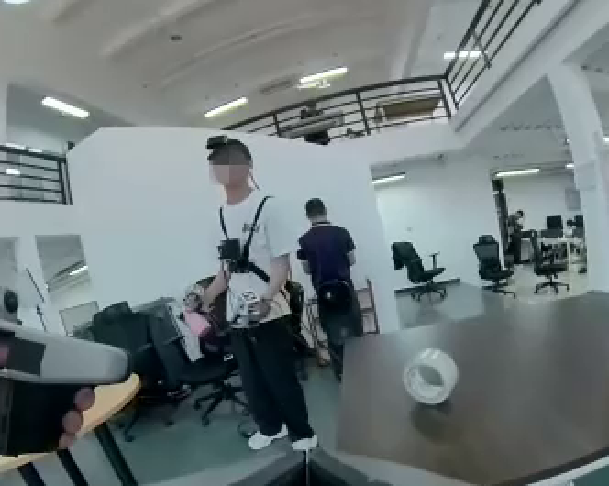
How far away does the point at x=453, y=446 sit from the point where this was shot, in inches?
The depth is 13.7 in.
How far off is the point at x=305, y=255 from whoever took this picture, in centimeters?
Somewhere near 242.8 cm.
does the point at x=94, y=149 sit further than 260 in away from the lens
no
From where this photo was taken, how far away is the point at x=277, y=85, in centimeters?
Maybe 771.3 cm.
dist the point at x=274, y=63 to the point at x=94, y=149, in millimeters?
About 5282 mm, straight-line.
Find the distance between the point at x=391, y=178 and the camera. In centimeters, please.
548.4 cm, roughly.
